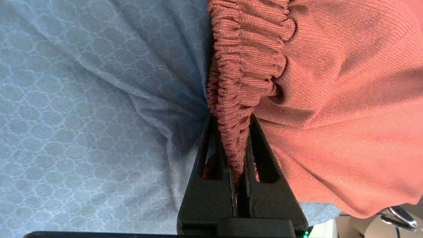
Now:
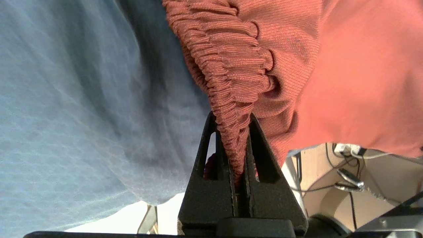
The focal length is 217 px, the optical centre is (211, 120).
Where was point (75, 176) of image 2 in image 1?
out of view
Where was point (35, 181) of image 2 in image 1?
out of view
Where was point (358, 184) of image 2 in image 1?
[410, 222]
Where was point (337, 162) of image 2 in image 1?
hidden
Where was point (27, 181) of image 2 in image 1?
out of view
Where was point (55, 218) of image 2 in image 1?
out of view
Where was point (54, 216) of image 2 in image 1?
out of view
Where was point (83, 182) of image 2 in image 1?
out of view
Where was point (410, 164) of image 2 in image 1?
out of view
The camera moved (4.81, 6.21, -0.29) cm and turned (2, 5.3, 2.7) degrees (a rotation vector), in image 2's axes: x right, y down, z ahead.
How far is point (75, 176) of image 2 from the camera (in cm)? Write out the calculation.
Same point in image 1: out of view, so can't triangulate
Estimated depth ~ 13.8 cm
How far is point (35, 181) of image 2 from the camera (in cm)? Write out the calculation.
Same point in image 1: out of view, so can't triangulate
Estimated depth ~ 13.0 cm
